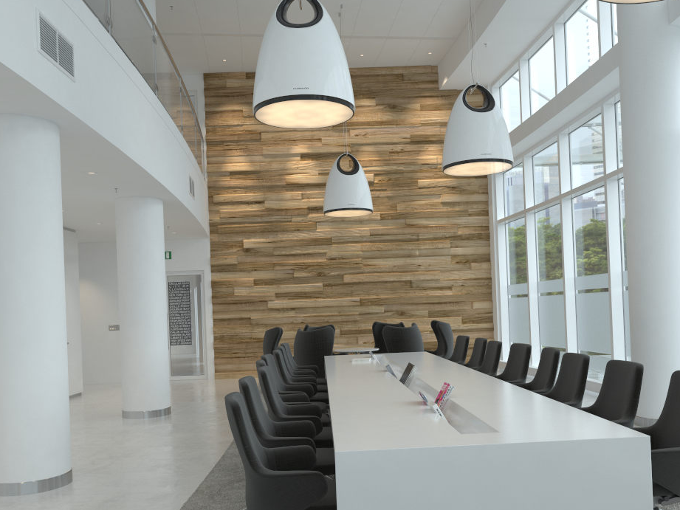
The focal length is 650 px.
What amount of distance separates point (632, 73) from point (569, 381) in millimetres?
3856

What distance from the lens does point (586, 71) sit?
9.20 metres

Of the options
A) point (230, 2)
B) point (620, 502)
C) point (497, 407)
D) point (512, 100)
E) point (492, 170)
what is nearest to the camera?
point (620, 502)

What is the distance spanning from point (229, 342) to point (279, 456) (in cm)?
1084

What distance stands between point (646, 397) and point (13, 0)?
6815mm

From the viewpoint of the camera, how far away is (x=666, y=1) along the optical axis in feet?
23.4

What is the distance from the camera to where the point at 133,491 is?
5164 mm

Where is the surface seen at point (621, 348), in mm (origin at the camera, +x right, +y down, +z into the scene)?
(4032, 1341, 9242)

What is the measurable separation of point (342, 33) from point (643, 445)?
11235 millimetres

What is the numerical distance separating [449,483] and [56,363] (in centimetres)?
384

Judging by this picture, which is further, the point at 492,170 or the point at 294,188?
the point at 294,188

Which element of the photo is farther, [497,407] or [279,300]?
[279,300]

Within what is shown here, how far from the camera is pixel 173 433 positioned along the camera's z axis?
7.73 m

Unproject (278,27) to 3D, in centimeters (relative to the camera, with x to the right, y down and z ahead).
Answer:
(-50, -185, 552)

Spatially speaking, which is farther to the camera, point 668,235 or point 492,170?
point 492,170

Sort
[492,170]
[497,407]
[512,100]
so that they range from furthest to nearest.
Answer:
[512,100]
[492,170]
[497,407]

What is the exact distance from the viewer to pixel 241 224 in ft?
47.5

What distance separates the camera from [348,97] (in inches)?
218

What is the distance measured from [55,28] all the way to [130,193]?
3.92 metres

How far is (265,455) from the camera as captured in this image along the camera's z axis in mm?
3574

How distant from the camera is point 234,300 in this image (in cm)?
1430

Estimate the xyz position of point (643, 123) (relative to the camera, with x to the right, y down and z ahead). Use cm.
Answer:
(326, -141, 710)

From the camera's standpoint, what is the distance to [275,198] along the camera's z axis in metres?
14.5
